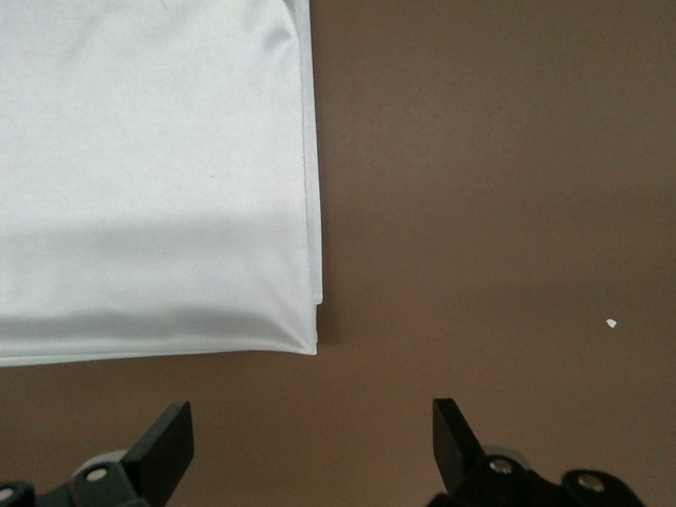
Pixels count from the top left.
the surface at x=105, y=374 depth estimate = 37.2 cm
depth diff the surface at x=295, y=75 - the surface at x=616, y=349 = -6.7 cm
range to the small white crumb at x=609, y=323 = 38.7 cm
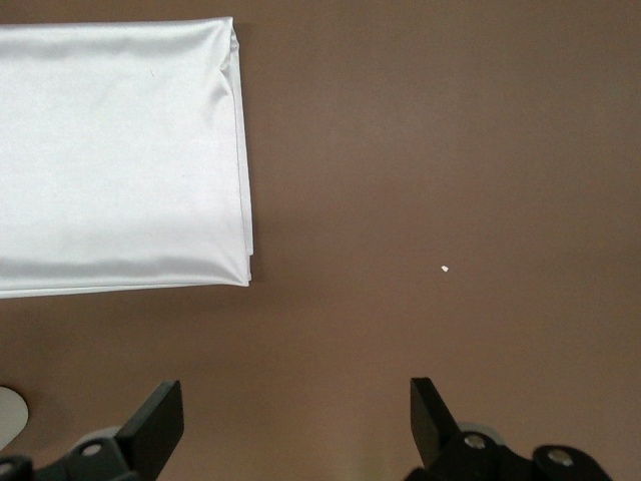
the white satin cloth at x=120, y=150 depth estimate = 51.4 cm
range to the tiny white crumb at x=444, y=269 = 56.6 cm
